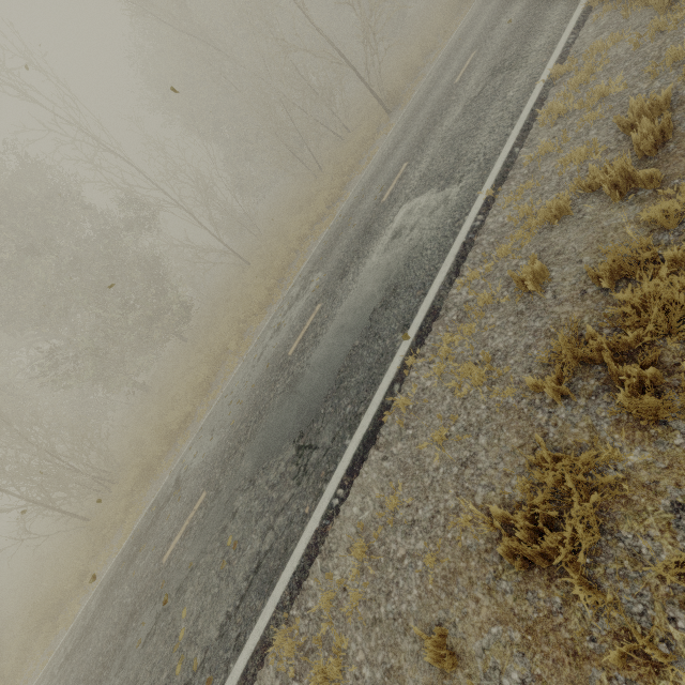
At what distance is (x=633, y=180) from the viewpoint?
13.1 ft

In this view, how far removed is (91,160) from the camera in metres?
16.1

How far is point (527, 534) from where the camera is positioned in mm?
2736

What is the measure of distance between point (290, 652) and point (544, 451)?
3621mm

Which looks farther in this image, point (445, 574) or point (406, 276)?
point (406, 276)

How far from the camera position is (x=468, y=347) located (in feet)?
14.5

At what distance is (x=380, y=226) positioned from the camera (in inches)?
337

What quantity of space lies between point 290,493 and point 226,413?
15.3 ft

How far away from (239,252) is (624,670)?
30614 millimetres

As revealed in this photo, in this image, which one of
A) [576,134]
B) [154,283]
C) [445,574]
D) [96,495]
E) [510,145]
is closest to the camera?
[445,574]

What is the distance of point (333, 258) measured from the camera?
9.89m

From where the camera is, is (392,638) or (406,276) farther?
(406,276)

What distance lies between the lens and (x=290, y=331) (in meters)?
9.12

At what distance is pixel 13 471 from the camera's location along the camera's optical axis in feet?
38.7

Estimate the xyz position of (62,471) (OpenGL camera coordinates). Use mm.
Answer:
(-11326, -5219, -13859)

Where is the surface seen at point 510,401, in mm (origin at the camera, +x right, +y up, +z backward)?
(1813, -643, -3707)

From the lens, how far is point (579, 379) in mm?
3311

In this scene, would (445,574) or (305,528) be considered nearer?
(445,574)

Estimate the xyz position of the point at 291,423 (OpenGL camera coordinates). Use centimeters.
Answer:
(-95, -151, -639)

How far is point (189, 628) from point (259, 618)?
171 centimetres

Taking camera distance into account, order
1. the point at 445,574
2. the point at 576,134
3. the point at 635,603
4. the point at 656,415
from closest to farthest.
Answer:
the point at 635,603
the point at 656,415
the point at 445,574
the point at 576,134

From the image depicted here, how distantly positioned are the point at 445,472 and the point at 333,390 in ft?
8.69

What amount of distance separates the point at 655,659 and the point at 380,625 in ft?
7.18
